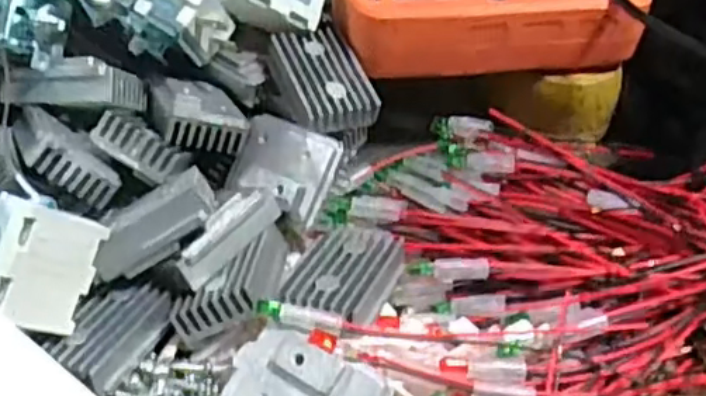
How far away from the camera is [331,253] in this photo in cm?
29.1

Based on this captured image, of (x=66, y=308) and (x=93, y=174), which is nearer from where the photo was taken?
(x=66, y=308)

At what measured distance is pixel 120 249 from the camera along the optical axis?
261 mm

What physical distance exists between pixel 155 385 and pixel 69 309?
0.118ft

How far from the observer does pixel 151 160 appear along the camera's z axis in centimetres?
28.8

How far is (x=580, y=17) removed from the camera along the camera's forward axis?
1.118ft

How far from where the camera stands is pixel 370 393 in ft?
0.804

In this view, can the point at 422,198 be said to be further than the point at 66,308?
Yes

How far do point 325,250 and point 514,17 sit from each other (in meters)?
0.125

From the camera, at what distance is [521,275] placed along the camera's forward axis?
0.305m

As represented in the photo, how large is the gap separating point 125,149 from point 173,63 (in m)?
0.053

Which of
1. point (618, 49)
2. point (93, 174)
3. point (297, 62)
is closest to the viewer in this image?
point (93, 174)

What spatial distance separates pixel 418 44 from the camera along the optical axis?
13.09 inches

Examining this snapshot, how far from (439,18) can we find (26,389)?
0.202m

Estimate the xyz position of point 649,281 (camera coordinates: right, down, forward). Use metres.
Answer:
(0.101, 0.028, 0.287)

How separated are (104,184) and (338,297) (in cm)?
9.0

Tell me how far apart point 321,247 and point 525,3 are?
5.21 inches

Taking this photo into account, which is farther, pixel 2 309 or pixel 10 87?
pixel 10 87

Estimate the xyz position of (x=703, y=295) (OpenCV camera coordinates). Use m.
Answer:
(0.118, 0.033, 0.285)

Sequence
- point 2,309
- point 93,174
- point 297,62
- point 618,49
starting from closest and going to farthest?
point 2,309, point 93,174, point 297,62, point 618,49

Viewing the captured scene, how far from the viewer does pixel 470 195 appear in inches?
12.76

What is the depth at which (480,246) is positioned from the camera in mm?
312

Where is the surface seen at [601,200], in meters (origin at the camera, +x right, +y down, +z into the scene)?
(0.094, 0.001, 0.318)
